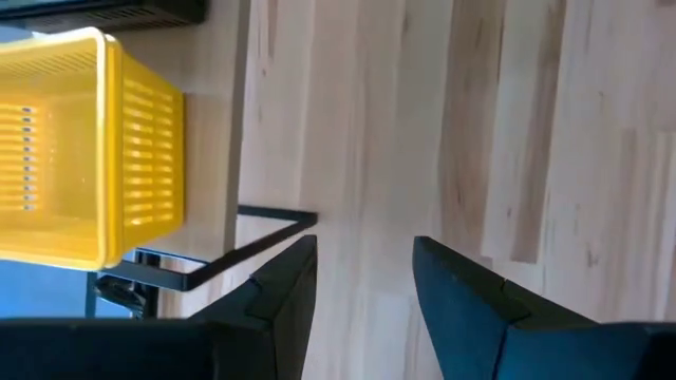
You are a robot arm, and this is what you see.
Q: Which way should the wrist camera pan, left or right, to bring the black basket at pixel column 134, row 17 to the middle of the image?
A: Left
Q: Is the black basket at pixel column 134, row 17 closer to the image's right edge than to its left edge?
A: No
